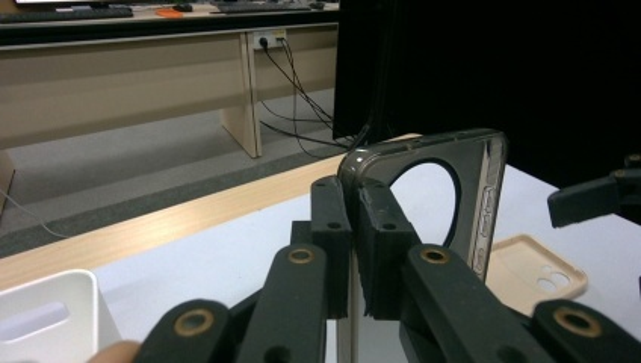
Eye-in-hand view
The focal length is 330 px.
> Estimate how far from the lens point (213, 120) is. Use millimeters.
Roughly 2333 millimeters.
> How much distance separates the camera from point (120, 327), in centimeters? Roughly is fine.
It's about 29 centimeters away.
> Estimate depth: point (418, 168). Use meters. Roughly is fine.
Approximately 0.53 meters.
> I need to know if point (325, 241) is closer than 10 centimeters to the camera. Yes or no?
yes
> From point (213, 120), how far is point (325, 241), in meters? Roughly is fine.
About 2.42 meters, straight-line.
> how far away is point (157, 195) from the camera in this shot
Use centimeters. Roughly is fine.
Point (157, 195) sits about 159 centimeters away.
